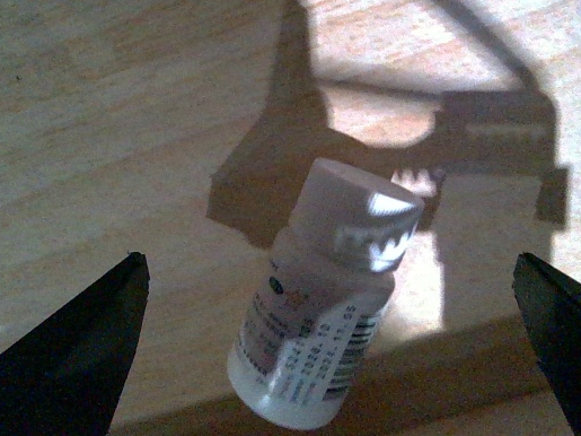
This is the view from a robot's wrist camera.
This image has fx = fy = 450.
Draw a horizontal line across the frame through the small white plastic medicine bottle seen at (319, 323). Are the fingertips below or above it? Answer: above
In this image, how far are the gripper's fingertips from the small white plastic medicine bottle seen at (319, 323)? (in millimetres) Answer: 13 millimetres
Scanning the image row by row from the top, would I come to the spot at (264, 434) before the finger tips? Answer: no
